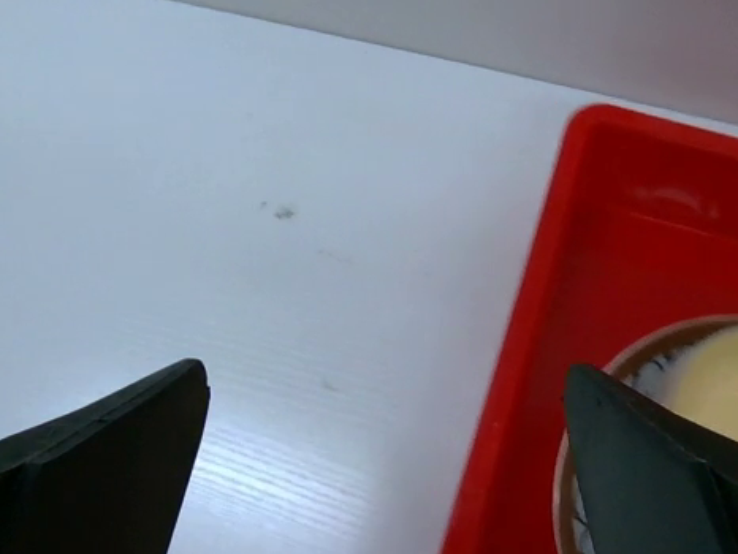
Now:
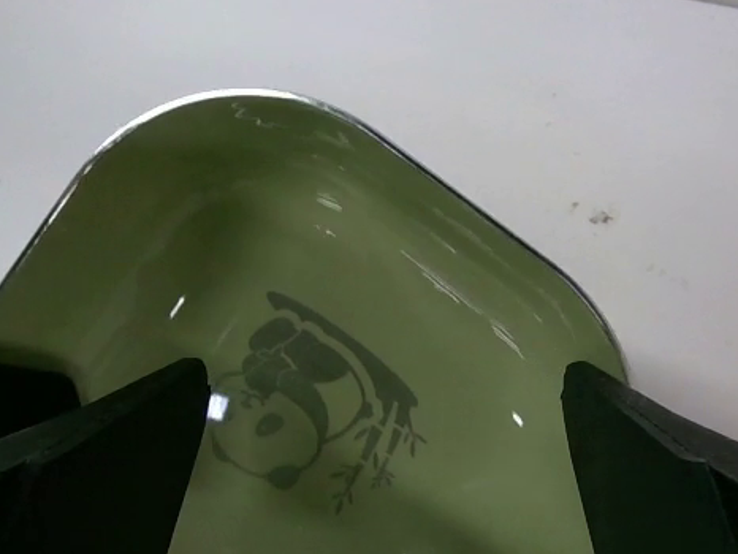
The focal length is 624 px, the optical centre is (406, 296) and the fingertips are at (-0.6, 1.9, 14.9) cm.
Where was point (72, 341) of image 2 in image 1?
out of view
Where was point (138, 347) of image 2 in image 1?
out of view
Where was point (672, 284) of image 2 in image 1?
[340, 262]
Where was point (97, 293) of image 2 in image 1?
out of view
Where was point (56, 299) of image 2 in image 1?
out of view
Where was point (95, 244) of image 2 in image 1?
out of view
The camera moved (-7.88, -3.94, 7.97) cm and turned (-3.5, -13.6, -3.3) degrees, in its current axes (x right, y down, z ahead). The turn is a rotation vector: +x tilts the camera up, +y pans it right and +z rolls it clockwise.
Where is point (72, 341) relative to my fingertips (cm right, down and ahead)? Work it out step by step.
Same point in image 1: out of view, so can't triangulate
Depth by eye ≈ 15.6 cm
Right of the camera ≈ -8.5 cm
Down from the camera ≈ 1.1 cm
Offset = (right, down, depth) - fingertips = (-8.5, 1.1, 15.6) - (-0.6, 1.9, 14.9) = (-7.9, -0.8, 0.7) cm
Between the fingers? no
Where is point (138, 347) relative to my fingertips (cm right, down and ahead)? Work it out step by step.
Same point in image 1: out of view, so can't triangulate
Depth by eye ≈ 16.8 cm
Right of the camera = (x - centre x) × depth / focal length = (138 - 406) × 16.8 / 624 = -7.2 cm
Down from the camera = (y - centre y) × depth / focal length = (347 - 296) × 16.8 / 624 = 1.4 cm
Offset = (right, down, depth) - fingertips = (-7.2, 1.4, 16.8) - (-0.6, 1.9, 14.9) = (-6.6, -0.5, 1.9) cm
Between the fingers? no
